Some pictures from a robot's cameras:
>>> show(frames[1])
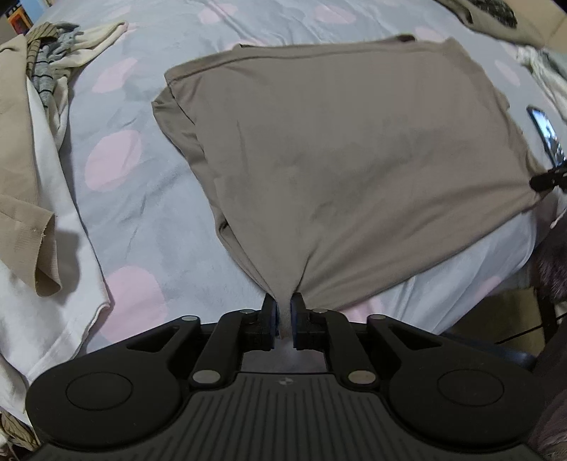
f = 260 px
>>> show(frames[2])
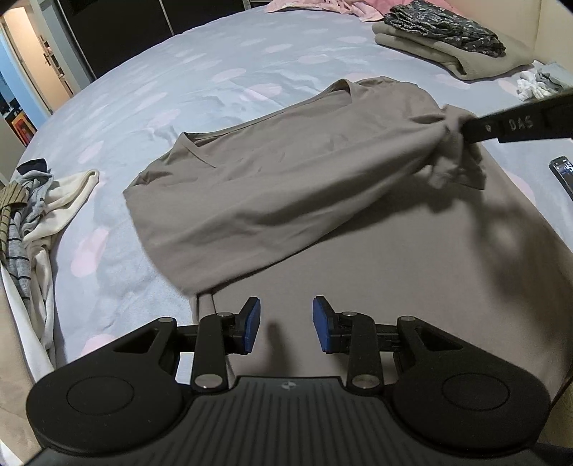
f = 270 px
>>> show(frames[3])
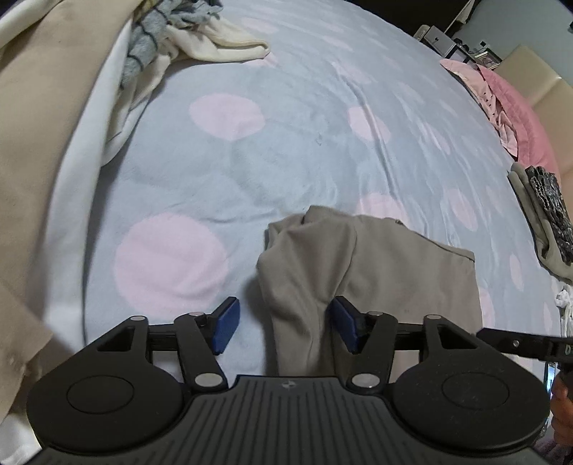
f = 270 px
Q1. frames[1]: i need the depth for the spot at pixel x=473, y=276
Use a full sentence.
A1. From where the picture was taken, the spot at pixel x=473, y=276 is about 7.7 inches away.

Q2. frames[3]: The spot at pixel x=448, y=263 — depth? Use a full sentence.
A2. The camera is separated from the spot at pixel x=448, y=263 by 8.2 inches.

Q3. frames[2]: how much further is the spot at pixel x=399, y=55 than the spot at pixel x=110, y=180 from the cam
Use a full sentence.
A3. Relative to the camera, the spot at pixel x=399, y=55 is deeper than the spot at pixel x=110, y=180 by 4.1 inches.

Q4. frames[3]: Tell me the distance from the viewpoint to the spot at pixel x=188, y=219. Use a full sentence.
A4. The spot at pixel x=188, y=219 is at a depth of 6.7 inches.

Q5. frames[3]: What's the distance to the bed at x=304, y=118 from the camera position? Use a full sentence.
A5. The distance between the camera and the bed at x=304, y=118 comes out to 10.3 inches.

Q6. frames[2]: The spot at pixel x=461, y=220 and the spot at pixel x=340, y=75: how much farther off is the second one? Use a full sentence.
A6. Compared with the spot at pixel x=461, y=220, the spot at pixel x=340, y=75 is farther from the lens by 7.5 inches.

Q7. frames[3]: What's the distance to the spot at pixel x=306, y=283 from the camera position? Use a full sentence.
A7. The z-distance from the camera to the spot at pixel x=306, y=283 is 5.9 inches.

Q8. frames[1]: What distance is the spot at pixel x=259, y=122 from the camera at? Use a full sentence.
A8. The depth of the spot at pixel x=259, y=122 is 8.3 inches.

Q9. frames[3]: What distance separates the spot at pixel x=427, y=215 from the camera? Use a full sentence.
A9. The camera is separated from the spot at pixel x=427, y=215 by 10.5 inches.

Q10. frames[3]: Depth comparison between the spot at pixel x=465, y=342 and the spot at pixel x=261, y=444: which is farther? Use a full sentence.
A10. Comparing how far the spot at pixel x=465, y=342 and the spot at pixel x=261, y=444 are from the camera, the farther is the spot at pixel x=465, y=342.

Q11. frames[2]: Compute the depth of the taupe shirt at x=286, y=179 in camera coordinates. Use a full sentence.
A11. The camera sees the taupe shirt at x=286, y=179 at a depth of 8.8 inches.

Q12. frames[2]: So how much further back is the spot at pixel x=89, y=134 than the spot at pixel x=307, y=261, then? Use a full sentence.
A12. The depth gap between the spot at pixel x=307, y=261 and the farther spot at pixel x=89, y=134 is 10.7 inches.

